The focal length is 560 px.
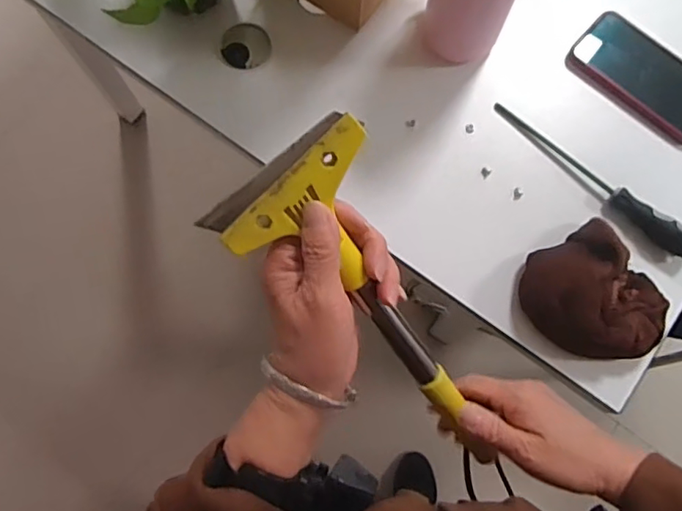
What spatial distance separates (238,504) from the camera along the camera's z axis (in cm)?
31.2

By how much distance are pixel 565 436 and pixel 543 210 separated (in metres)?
0.25

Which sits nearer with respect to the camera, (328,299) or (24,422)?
(328,299)

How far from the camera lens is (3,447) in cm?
139.7

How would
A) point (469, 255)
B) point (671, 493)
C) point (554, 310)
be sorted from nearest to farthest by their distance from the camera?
point (671, 493)
point (554, 310)
point (469, 255)

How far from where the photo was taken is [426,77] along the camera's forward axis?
600 mm

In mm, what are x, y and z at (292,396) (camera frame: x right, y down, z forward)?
(-28, 81, 321)

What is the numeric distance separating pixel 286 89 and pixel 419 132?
5.92 inches

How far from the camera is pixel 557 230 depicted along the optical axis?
1.819 feet

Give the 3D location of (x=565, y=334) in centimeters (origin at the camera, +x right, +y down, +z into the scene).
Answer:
(20.5, 7.2, 51.2)

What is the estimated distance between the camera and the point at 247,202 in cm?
31.1

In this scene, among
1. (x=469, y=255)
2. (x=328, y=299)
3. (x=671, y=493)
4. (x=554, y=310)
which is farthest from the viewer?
(x=469, y=255)

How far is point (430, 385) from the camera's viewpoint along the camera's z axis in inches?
15.44

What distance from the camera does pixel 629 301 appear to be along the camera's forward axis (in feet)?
1.64

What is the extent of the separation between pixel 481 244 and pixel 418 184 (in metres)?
0.09

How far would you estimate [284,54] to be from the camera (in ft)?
1.99

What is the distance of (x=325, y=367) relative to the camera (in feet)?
1.02

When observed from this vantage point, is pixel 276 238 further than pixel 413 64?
No

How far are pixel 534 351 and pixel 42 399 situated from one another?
56.69 inches

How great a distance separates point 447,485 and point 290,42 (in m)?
0.94

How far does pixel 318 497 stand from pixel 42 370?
1578 mm

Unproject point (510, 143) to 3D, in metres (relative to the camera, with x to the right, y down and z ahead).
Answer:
(0.175, -0.116, 0.575)
